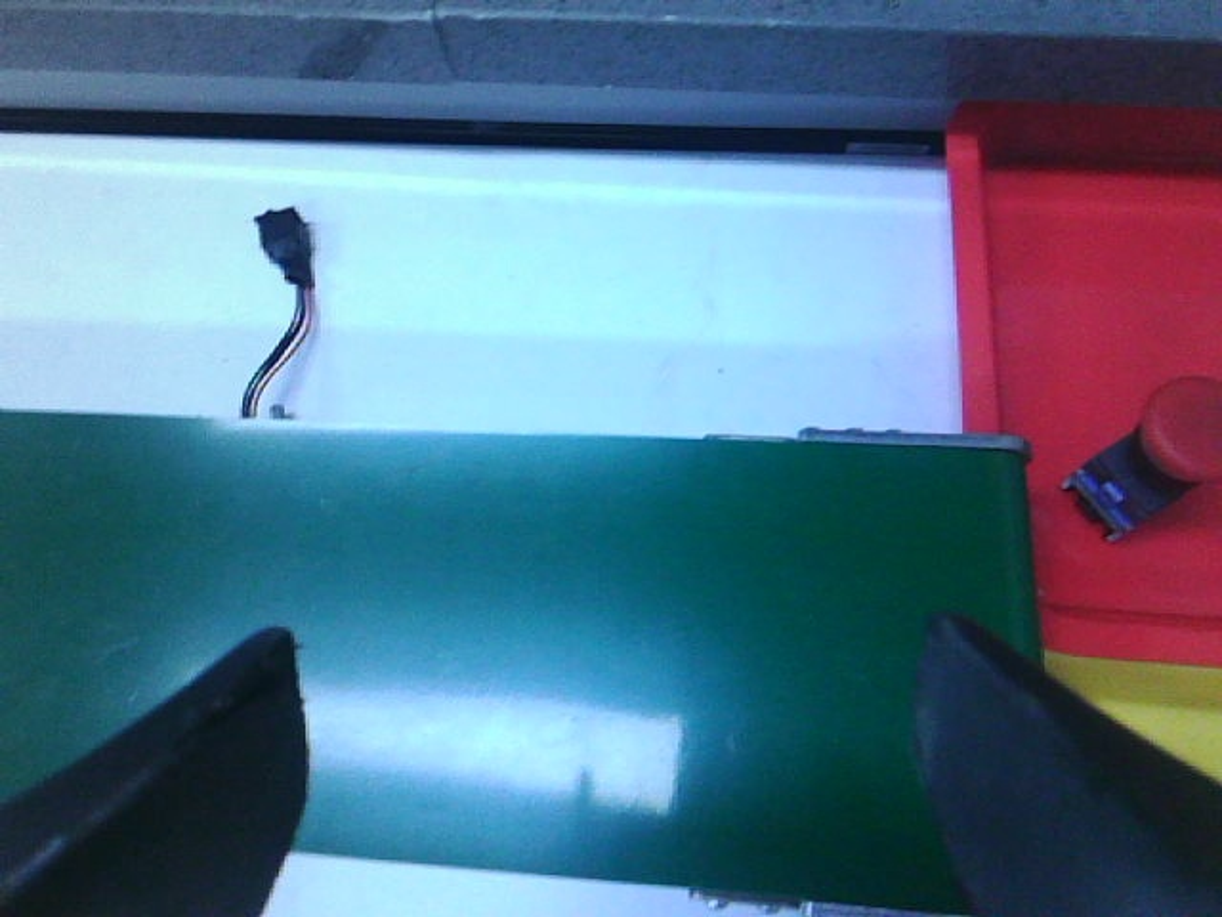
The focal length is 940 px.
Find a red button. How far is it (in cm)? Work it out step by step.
Position in the image: (1180, 419)
Endpoints: (1180, 379), (1180, 480)
Apparent size = 480 - 379 = 101 px
Real size ≈ 3.4 cm
Distance = focal length × real size / apparent size = 940 × 3.4 / 101 = 31.6 cm
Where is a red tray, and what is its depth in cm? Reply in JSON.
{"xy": [1089, 209], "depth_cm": 43.7}
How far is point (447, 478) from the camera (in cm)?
33.7
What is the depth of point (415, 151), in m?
0.47
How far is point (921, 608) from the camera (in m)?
0.31
